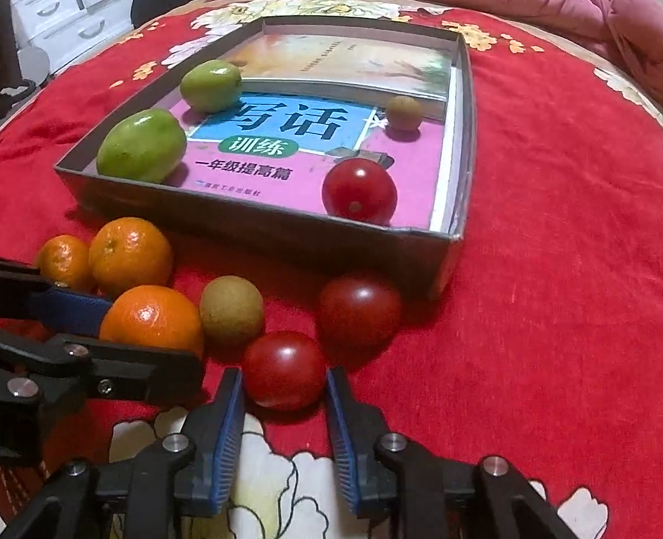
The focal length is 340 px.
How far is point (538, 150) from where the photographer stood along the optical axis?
0.19 meters

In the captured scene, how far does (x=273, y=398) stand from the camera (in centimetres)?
10.4

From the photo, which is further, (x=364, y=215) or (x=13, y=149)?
(x=13, y=149)

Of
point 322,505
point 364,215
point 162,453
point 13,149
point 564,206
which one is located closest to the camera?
point 162,453

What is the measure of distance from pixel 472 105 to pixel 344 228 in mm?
122

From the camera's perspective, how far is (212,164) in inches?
7.26

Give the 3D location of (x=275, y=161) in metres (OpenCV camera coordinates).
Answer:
(-0.030, -0.060, 0.182)

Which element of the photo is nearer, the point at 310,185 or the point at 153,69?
the point at 310,185

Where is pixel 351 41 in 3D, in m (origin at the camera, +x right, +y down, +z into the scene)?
(0.028, -0.230, 0.290)

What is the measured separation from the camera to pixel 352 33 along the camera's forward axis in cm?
30.3

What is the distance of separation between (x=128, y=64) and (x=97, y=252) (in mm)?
361

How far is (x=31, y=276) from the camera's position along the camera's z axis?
10.2 centimetres

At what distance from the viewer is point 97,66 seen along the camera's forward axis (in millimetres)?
351

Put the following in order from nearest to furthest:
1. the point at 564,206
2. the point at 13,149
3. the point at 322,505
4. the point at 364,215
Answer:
the point at 322,505, the point at 364,215, the point at 564,206, the point at 13,149

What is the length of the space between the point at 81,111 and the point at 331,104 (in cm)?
27.7

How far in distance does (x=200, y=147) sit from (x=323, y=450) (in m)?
0.19

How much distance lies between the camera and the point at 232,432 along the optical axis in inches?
3.40

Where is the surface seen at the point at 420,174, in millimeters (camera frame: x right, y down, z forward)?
(48, -51, 174)

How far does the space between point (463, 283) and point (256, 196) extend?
0.11 metres

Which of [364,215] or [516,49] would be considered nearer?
[364,215]

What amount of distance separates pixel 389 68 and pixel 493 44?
0.17 meters

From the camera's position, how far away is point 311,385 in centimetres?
10.7

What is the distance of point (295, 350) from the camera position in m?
0.11
